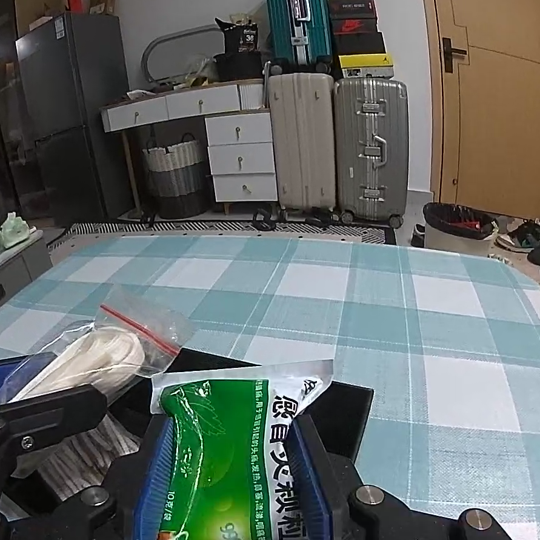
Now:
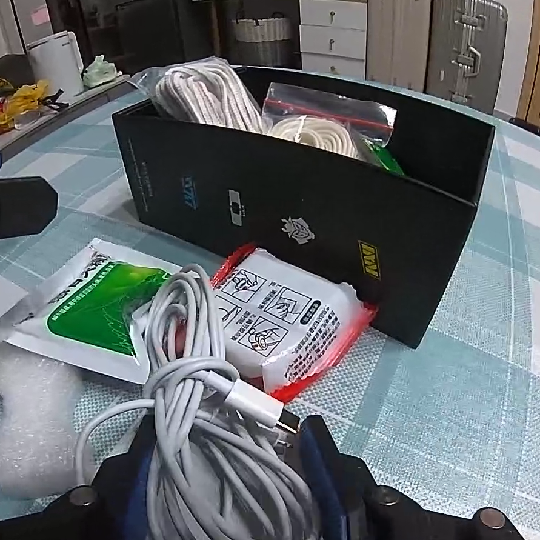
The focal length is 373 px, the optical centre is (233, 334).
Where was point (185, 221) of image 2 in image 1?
out of view
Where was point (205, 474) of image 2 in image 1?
out of view
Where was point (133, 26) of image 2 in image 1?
[51, 162]
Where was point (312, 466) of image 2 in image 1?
on the gripper
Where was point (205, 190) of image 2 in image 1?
out of view
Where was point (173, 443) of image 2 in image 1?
out of view
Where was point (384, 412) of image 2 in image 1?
out of view
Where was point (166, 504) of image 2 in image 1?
out of view
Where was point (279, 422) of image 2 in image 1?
out of view
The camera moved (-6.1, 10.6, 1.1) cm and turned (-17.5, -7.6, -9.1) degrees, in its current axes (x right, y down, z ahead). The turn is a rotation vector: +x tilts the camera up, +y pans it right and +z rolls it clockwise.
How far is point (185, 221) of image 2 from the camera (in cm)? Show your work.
Match in image 1: out of view, so can't triangulate
Depth: about 19.3 cm
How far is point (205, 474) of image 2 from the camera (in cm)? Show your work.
Match in image 1: out of view, so can't triangulate
Depth: about 11.2 cm
